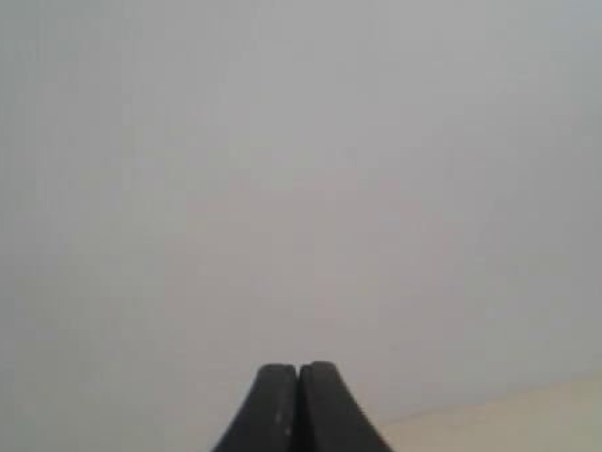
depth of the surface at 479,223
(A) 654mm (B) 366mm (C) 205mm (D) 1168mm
A

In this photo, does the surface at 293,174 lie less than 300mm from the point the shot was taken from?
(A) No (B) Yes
A

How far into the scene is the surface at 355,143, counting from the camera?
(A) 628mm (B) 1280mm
A

